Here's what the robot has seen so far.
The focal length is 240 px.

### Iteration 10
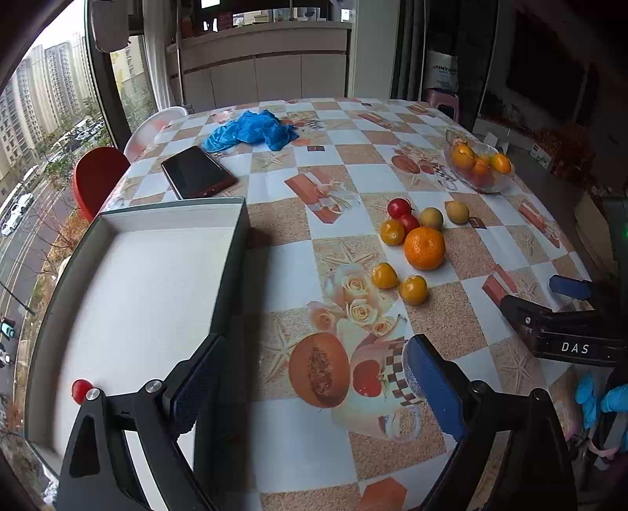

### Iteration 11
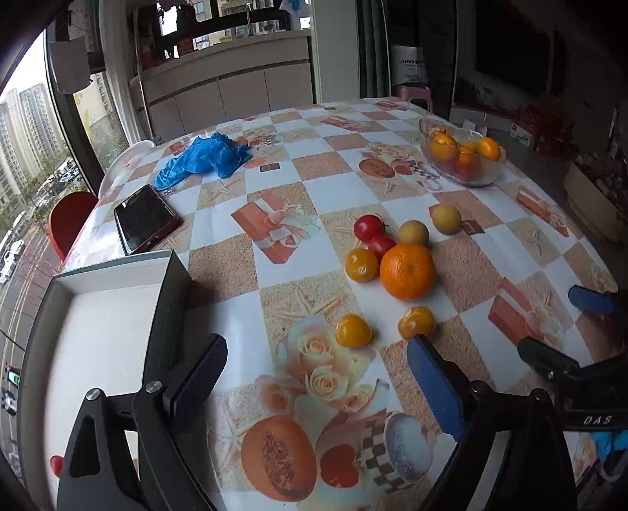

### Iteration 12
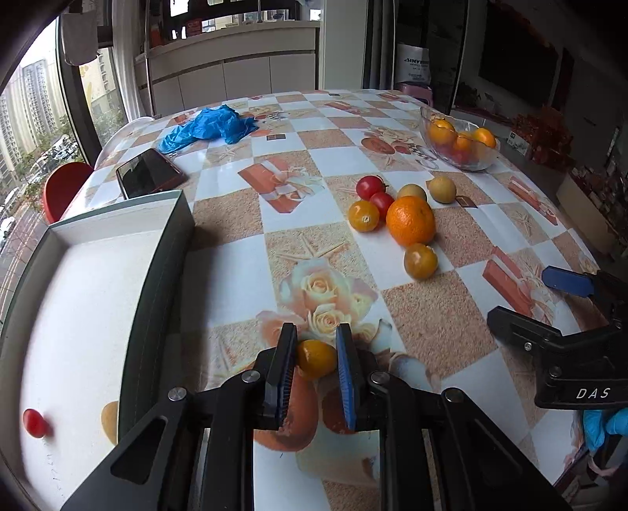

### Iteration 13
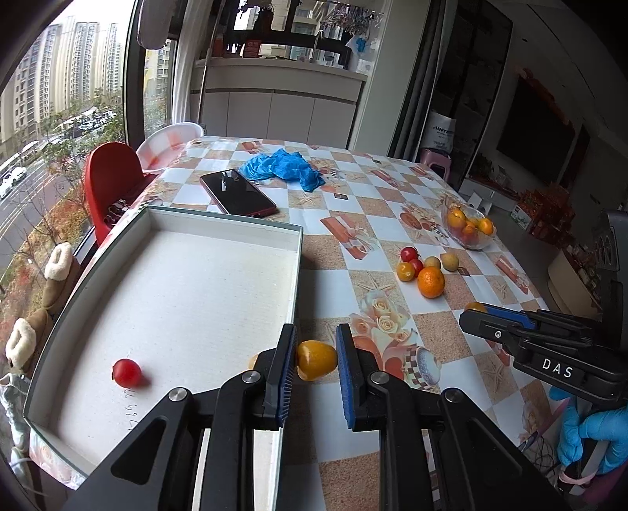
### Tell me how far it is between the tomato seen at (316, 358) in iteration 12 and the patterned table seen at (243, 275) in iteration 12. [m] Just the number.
0.076

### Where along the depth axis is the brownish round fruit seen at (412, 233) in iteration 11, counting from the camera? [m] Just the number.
0.170


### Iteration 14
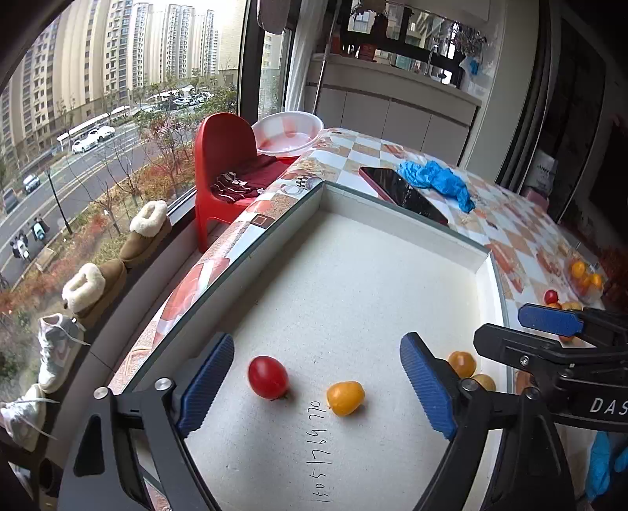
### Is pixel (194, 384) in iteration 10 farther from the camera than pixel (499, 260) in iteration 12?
no

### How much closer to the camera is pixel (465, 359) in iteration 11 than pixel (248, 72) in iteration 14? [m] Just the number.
0.773

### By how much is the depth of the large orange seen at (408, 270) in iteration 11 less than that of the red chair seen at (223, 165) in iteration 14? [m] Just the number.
0.650

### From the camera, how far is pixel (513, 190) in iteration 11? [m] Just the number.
0.242

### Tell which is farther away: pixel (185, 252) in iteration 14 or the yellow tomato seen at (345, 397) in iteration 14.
pixel (185, 252) in iteration 14

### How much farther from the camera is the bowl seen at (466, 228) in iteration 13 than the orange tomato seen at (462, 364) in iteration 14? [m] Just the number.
0.222

